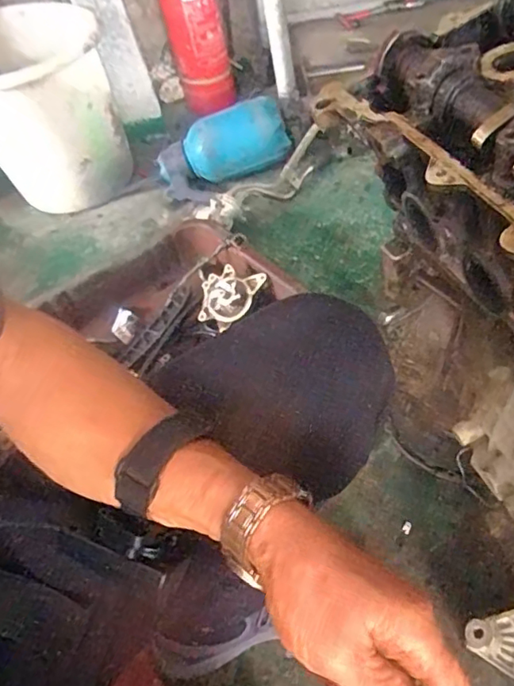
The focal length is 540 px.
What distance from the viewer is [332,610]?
0.240 meters

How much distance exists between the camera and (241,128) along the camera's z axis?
120.7 centimetres

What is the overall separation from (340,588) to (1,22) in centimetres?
131.9

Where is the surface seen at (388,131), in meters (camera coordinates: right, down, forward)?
(0.089, -0.135, 0.350)

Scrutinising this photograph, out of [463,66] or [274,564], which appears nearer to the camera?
[274,564]

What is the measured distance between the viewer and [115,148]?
4.059ft

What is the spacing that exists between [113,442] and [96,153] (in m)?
1.010

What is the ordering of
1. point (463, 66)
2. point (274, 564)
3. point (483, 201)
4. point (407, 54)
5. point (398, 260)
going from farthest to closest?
point (398, 260) > point (407, 54) > point (463, 66) > point (483, 201) > point (274, 564)

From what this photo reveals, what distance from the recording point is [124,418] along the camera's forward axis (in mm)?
331

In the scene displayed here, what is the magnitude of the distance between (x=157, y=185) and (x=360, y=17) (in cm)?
65.1

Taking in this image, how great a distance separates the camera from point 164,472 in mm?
305

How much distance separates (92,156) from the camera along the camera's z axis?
1.198 meters

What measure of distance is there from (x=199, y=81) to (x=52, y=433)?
132.7cm

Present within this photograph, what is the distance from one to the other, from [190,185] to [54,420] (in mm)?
965

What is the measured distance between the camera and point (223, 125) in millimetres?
1205

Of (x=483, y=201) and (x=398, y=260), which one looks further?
(x=398, y=260)

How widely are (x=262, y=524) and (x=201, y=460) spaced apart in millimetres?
53

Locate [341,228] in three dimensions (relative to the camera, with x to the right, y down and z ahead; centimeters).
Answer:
(18.3, -22.6, 109.2)

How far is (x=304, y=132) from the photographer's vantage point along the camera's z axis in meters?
1.173

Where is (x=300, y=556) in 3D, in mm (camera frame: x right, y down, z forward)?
(23, 103, 254)

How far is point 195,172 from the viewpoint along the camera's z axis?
3.997 ft

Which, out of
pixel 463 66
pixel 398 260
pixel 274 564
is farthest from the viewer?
pixel 398 260
